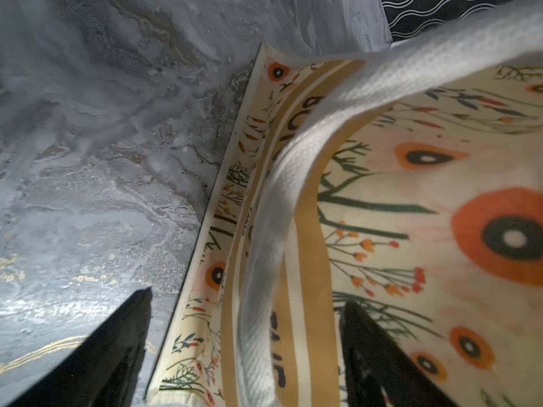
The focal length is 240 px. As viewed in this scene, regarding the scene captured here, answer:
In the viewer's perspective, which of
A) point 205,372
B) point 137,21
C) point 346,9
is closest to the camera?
point 137,21

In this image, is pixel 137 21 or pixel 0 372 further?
pixel 137 21

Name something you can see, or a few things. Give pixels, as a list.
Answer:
- handle [287, 212]

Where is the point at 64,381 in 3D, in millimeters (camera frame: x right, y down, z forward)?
(-48, 39, 54)

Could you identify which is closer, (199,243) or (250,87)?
(199,243)

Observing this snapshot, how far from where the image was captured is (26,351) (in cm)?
14.9

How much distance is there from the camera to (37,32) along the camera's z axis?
13.9cm

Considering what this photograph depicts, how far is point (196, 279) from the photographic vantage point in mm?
232

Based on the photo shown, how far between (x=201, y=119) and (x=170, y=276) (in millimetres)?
142

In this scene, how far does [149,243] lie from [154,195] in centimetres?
3.9

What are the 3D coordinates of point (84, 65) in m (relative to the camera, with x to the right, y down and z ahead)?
(-0.134, -0.093, 0.159)

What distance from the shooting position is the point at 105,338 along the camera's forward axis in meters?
0.067

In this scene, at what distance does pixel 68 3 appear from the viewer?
0.487 feet

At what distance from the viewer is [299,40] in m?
0.334

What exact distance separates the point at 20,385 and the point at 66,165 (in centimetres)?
13.7

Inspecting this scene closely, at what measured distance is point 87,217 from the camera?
168 millimetres

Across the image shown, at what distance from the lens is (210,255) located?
0.242 meters

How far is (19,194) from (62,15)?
116 mm
